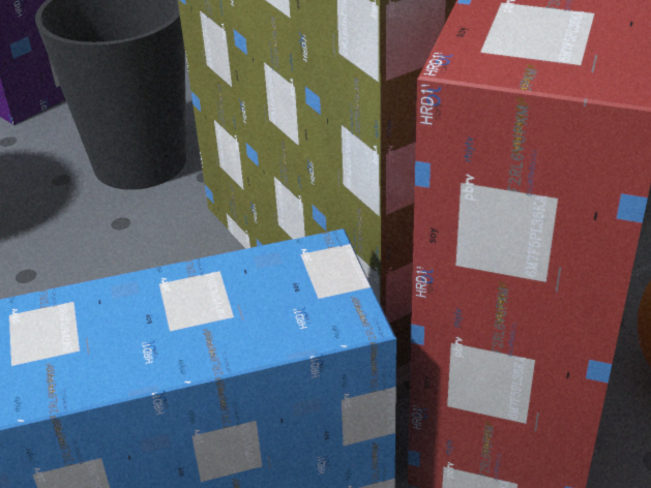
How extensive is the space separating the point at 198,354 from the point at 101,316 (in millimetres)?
41

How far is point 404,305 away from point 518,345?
0.287 feet

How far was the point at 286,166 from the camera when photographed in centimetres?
43.9

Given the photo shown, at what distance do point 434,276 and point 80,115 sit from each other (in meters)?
0.285

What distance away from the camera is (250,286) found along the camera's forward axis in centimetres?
35.7

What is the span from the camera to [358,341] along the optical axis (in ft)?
1.096

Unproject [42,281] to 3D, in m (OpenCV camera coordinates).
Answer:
(-0.146, 0.020, 0.515)

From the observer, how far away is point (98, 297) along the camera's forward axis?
0.356 meters

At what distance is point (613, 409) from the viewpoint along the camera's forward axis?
433mm

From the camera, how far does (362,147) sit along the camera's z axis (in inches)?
14.58

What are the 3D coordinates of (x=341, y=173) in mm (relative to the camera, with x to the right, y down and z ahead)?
(6, -28, 394)

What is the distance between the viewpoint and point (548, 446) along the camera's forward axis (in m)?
0.365

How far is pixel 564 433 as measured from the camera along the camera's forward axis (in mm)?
358

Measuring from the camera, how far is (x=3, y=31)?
597 mm

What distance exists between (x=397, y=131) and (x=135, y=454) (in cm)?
14.6

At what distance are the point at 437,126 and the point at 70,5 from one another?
33.0 centimetres

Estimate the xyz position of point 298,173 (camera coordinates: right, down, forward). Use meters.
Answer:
(-0.012, -0.031, 0.430)
